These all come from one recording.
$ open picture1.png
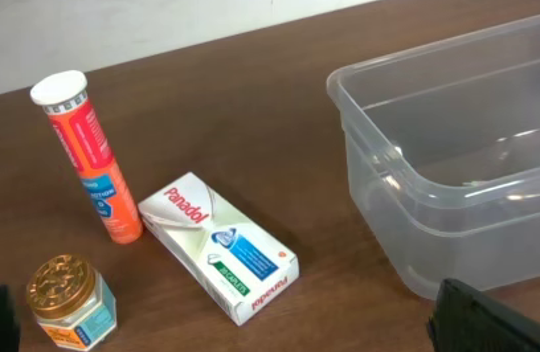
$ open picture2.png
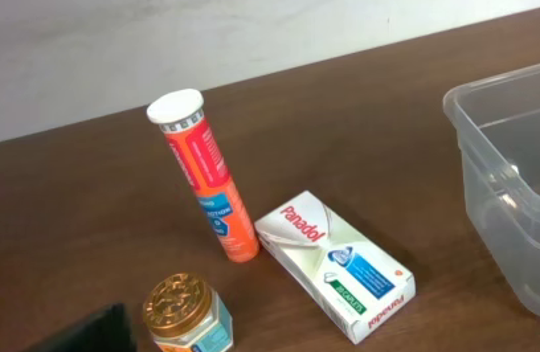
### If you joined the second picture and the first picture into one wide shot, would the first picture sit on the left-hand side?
No.

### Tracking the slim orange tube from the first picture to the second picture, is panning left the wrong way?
Yes.

